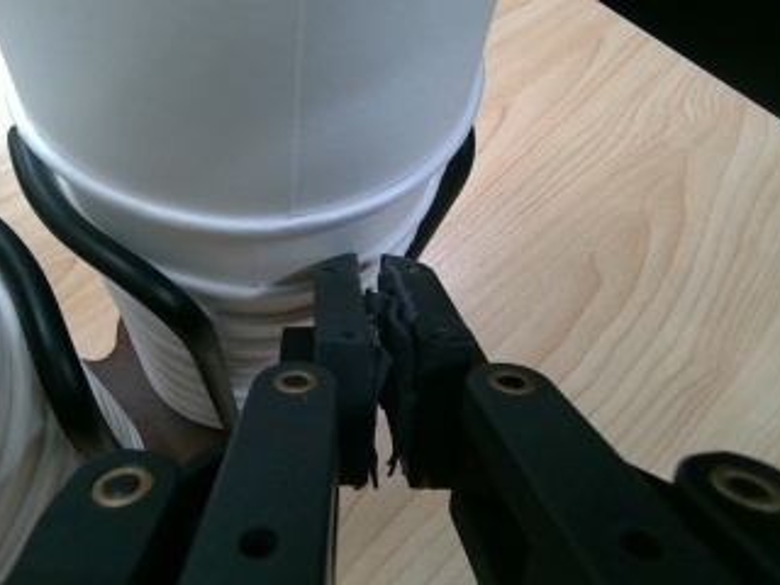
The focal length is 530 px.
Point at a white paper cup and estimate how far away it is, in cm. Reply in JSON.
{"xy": [254, 108], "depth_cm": 6.6}
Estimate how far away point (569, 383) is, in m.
0.24
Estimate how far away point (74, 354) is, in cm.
9.5
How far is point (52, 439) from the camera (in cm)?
9.6
